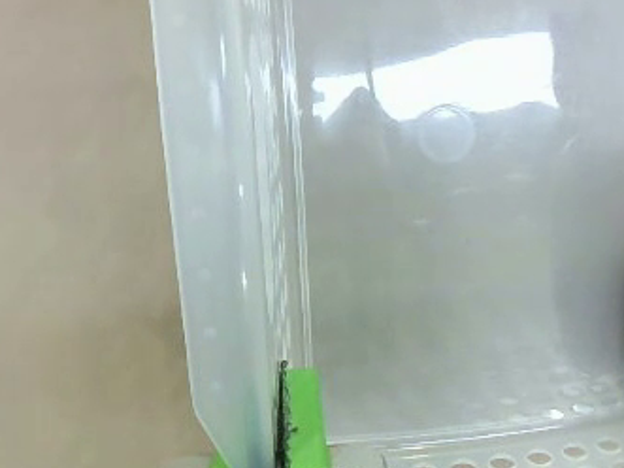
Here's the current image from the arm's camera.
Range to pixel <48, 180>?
Around 173mm.

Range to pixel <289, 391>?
Around 134mm.

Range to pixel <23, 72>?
Around 165mm.

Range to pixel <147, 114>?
Around 170mm.

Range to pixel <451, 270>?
Around 185mm.

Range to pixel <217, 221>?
Around 98mm.

